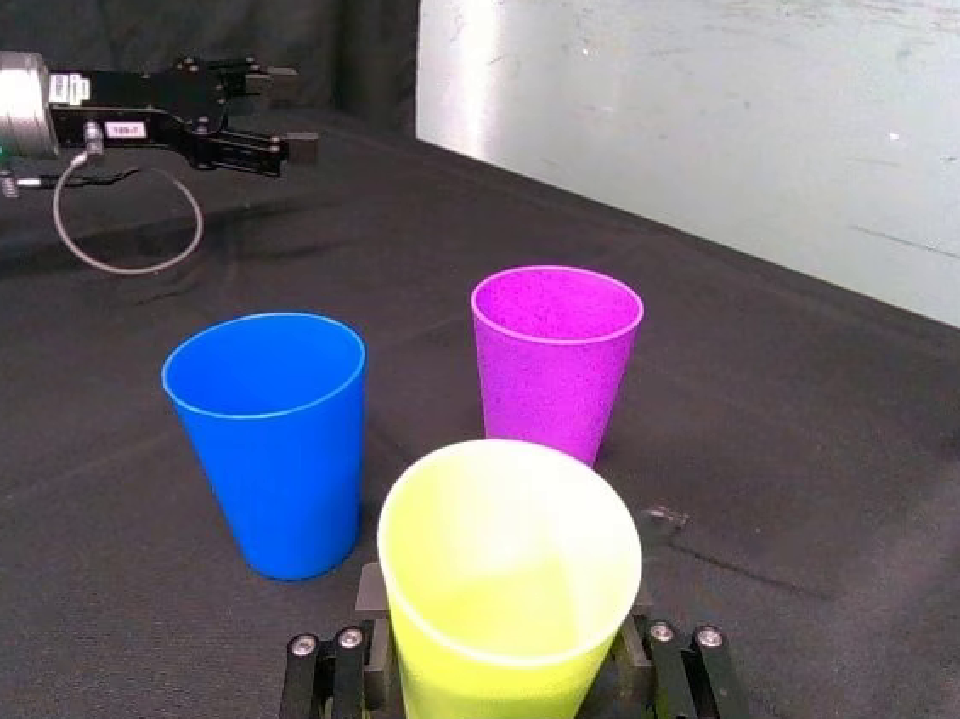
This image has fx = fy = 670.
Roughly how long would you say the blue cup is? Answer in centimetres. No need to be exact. 9 cm
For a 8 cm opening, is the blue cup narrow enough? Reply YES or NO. YES
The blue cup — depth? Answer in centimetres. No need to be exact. 19 cm
